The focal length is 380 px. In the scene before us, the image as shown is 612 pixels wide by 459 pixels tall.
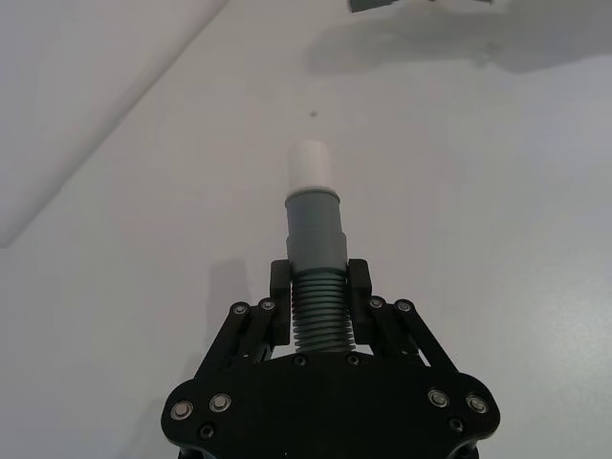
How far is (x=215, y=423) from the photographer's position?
9.5 cm

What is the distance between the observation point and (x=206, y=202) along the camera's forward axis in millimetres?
287

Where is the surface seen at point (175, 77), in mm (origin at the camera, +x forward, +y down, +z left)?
(364, -149, 126)

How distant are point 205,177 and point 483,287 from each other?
21.9cm

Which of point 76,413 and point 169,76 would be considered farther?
point 169,76

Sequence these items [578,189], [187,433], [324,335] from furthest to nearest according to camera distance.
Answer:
[578,189], [324,335], [187,433]

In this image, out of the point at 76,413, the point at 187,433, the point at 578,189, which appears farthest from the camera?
the point at 578,189

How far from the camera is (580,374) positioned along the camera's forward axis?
0.715 feet

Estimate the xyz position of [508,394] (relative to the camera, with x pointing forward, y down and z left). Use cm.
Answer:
(21.1, 9.2, -11.5)

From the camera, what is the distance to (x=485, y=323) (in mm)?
233

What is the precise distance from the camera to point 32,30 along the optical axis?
26.0cm

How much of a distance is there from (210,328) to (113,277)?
0.265ft

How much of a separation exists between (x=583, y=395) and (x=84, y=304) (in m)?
0.309

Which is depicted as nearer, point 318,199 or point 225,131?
point 318,199

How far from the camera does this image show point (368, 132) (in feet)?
1.058

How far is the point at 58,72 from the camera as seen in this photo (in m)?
0.288

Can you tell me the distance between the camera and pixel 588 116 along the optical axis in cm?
33.1

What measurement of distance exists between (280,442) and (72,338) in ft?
0.659

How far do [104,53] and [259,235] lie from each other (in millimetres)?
214

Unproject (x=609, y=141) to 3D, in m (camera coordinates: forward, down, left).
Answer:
(0.316, -0.076, -0.258)

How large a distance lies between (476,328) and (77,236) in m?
0.282

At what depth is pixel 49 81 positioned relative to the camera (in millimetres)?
284
